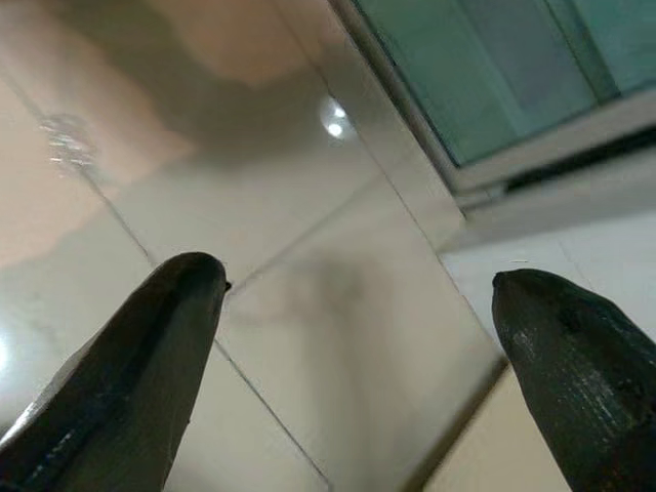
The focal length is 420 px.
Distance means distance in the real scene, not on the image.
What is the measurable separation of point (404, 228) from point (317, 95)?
1.123 feet

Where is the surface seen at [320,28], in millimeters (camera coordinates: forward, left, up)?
(892, 13, 461)

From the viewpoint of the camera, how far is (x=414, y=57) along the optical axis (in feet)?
3.366

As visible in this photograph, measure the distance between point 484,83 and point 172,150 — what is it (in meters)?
0.685

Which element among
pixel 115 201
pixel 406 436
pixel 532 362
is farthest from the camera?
pixel 406 436

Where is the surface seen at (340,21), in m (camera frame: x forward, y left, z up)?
(0.914, -0.032, 0.489)

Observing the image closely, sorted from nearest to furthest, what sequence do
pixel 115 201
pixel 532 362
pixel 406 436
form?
pixel 532 362 → pixel 115 201 → pixel 406 436

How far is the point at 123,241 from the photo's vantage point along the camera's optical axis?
670mm

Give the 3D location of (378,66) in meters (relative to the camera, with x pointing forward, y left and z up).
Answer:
(0.946, -0.120, 0.402)

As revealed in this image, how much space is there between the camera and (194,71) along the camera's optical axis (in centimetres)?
81.5

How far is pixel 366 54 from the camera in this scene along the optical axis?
3.070 feet

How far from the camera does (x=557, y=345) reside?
0.240 feet

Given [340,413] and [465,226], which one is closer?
[340,413]

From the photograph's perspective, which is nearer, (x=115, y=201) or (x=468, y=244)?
(x=115, y=201)

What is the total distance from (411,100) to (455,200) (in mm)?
271

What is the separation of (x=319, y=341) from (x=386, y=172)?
1.296 feet

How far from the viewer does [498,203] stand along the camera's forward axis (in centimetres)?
101.0

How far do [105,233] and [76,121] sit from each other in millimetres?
196

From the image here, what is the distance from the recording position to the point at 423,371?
908 millimetres

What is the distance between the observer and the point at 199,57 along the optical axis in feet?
2.685

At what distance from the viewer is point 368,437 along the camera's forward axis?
0.843m

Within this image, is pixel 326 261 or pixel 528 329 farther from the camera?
pixel 326 261

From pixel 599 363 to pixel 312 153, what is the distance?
2.683 ft
